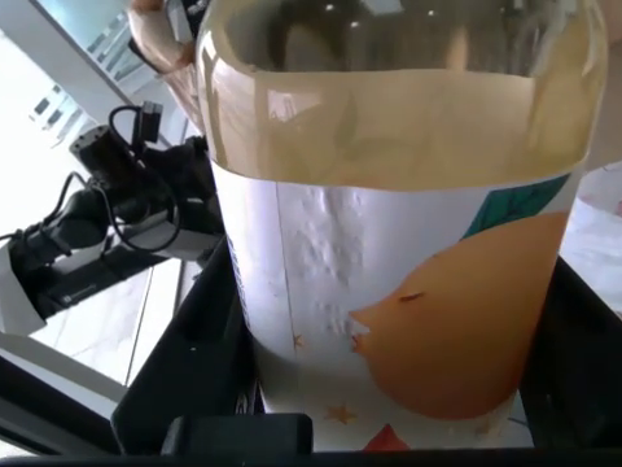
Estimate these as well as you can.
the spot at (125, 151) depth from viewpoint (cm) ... 49.1
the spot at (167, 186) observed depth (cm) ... 51.3
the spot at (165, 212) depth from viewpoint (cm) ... 51.9
